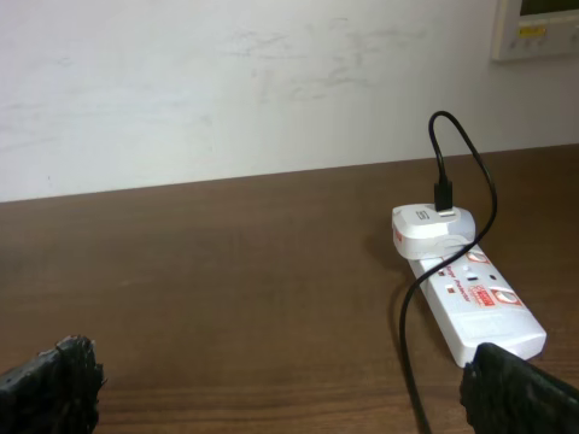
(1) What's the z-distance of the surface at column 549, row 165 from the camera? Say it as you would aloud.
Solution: Fifty-six centimetres
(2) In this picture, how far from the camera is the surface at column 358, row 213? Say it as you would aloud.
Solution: Forty-nine centimetres
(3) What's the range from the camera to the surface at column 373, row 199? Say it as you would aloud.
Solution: Fifty-two centimetres
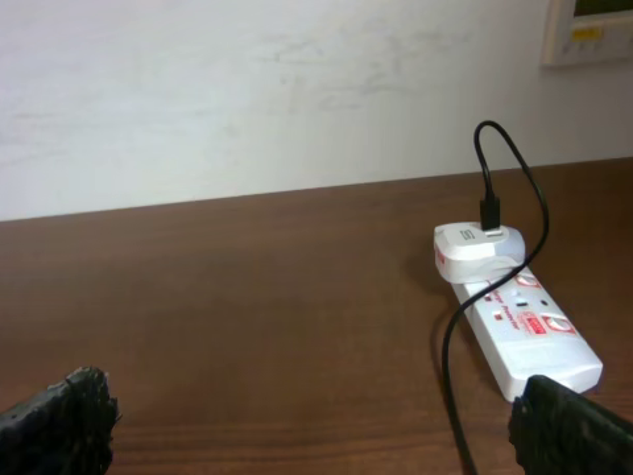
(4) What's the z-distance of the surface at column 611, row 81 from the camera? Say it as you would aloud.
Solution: Fifty-six centimetres
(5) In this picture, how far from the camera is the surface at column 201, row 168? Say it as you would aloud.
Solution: Sixty-one centimetres
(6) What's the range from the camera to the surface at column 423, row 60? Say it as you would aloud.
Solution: Fifty-four centimetres
